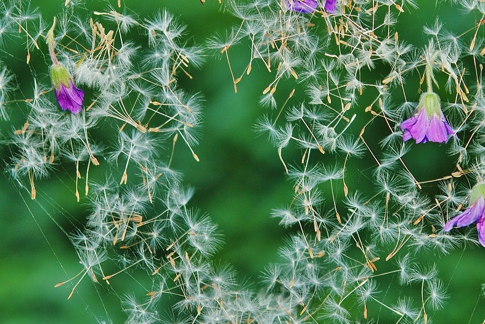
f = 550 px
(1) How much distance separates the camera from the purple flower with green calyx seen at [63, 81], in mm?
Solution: Depth: 151 mm.
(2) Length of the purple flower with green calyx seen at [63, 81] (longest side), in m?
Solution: I'd guess 0.024 m.
